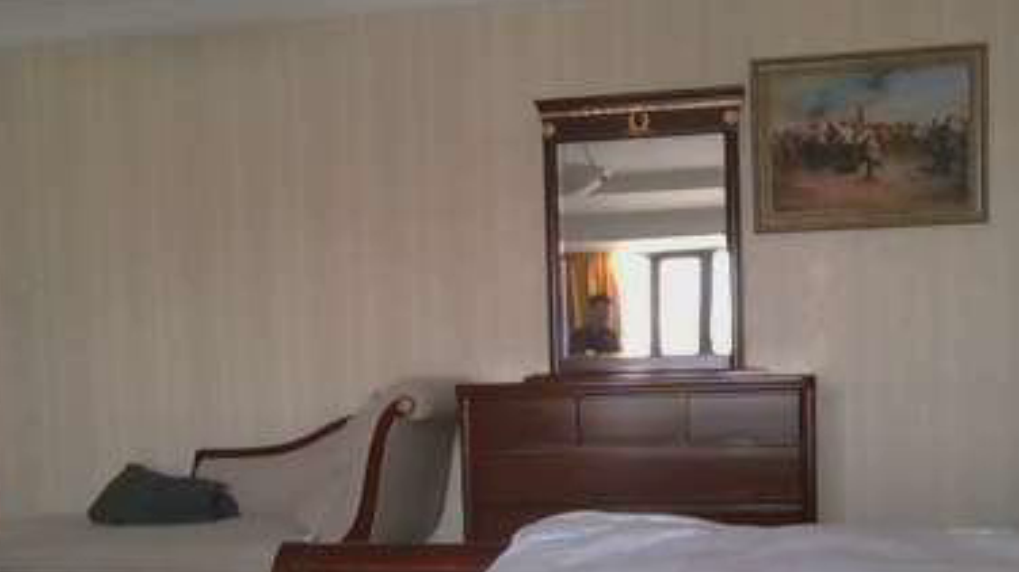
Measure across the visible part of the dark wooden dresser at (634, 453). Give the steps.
Real span: about 108.4 cm
Edges: (464, 461), (813, 446)
Span in pixels = sqrt((813 - 464)^2 + (461 - 446)^2) = 349 px
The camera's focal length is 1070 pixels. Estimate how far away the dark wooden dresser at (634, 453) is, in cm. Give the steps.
Distance = focal length * real span / span in pixels = 1070 * 108.4 / 349 = 332.3 cm
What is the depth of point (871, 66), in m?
3.518
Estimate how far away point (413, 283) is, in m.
3.819
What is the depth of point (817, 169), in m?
3.566
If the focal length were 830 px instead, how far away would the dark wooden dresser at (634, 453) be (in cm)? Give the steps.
Distance = focal length * real span / span in pixels = 830 * 108.4 / 349 = 257.8 cm
